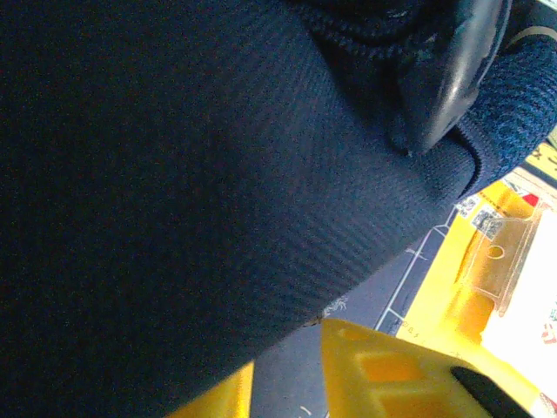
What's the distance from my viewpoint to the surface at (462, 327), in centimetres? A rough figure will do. 16 cm
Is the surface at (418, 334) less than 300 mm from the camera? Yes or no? Yes
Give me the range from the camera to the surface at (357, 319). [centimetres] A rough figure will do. 15 cm
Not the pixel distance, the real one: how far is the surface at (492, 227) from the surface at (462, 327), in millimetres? 58 mm
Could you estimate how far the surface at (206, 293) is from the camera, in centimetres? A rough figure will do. 5 cm
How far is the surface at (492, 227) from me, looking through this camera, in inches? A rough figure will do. 7 in
